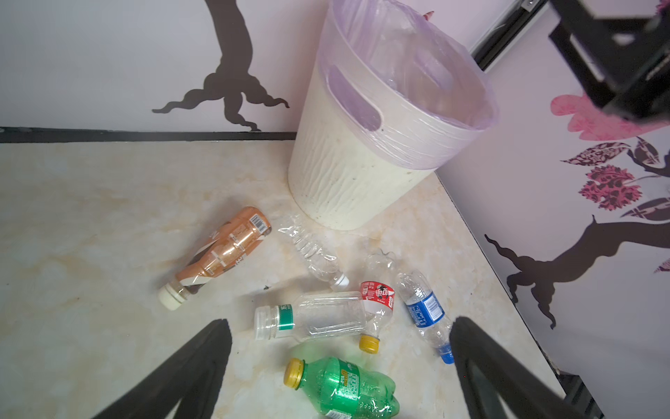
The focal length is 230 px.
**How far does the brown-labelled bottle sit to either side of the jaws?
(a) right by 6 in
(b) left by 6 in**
b

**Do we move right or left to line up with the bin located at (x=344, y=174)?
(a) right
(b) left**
a

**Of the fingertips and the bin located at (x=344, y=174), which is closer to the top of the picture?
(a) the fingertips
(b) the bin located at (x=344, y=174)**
b

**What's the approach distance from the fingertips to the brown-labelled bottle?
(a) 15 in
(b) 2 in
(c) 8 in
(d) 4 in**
c

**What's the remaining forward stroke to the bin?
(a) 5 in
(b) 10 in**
b

